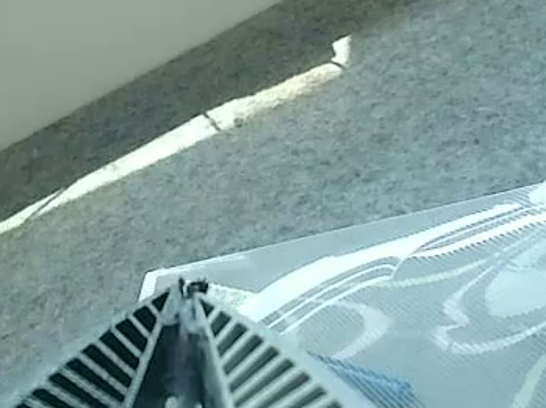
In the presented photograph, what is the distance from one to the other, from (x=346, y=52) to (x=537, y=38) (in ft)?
0.409

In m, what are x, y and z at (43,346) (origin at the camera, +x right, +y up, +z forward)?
(-0.133, -0.083, 0.401)

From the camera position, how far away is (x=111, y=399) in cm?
10.1

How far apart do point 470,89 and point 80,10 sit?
305 millimetres

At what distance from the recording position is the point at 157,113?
0.536 meters

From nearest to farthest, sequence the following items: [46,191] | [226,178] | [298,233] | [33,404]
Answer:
[33,404] → [298,233] → [226,178] → [46,191]

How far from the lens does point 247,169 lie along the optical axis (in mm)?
455

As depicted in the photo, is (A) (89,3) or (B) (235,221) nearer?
(B) (235,221)

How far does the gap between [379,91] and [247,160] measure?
0.097 m

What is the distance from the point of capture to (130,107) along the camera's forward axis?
0.555 metres

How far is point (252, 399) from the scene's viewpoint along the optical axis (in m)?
0.102

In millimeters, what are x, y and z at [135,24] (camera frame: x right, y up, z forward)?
(-114, 149, 575)

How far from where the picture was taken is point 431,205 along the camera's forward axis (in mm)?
385

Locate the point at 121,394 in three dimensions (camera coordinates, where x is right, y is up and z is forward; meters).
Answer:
(-0.022, -0.028, 0.103)

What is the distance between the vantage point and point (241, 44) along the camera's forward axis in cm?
56.8

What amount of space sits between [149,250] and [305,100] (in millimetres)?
151

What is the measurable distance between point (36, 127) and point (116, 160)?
121 mm

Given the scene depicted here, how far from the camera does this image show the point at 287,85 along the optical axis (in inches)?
19.95

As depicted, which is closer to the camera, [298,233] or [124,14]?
[298,233]

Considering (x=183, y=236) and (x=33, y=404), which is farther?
(x=183, y=236)

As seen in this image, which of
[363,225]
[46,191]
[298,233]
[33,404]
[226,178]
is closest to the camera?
[33,404]

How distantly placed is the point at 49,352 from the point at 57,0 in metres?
0.285

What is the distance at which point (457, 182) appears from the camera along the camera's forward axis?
390 millimetres
